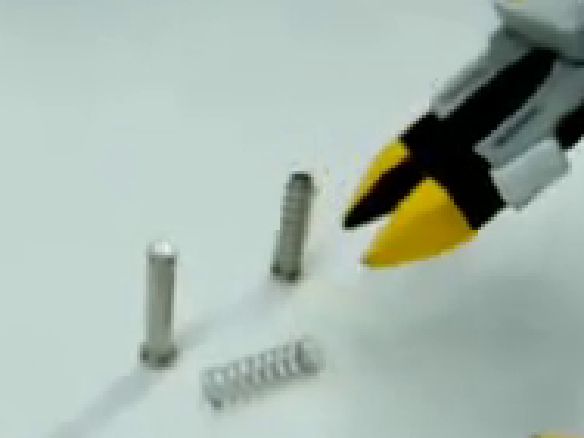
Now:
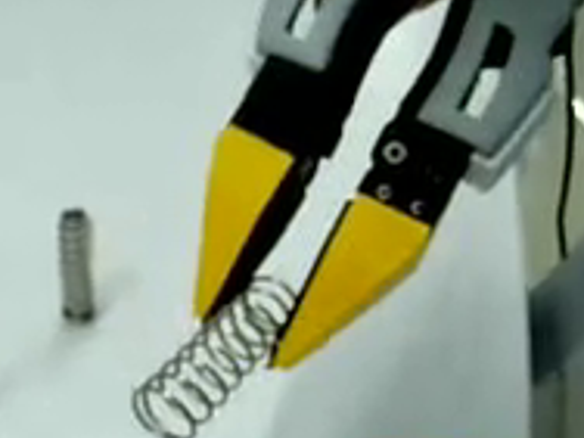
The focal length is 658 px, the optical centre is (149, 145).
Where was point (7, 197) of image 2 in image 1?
[221, 168]
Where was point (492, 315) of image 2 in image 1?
out of view
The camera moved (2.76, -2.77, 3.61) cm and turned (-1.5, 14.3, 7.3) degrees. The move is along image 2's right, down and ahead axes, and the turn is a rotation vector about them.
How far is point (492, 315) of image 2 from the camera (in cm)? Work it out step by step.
Same point in image 1: out of view, so can't triangulate
Depth by eye ≈ 30.1 cm
